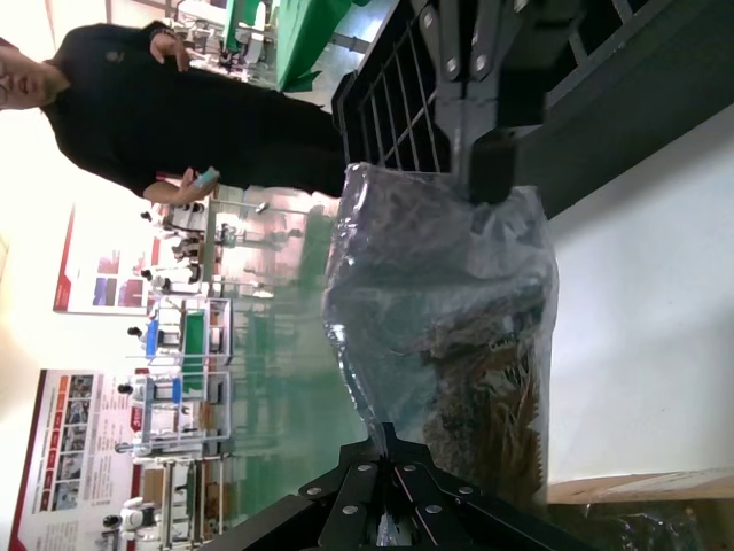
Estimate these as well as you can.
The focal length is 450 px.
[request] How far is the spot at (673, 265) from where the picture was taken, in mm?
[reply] 394 mm
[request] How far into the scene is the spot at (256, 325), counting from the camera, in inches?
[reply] 206.7 in
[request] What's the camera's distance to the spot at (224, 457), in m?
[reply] 5.721 m
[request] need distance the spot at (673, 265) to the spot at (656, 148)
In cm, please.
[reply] 10.4 cm
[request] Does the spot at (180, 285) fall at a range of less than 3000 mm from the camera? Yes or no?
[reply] no
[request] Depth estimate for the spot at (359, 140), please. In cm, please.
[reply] 70.6 cm
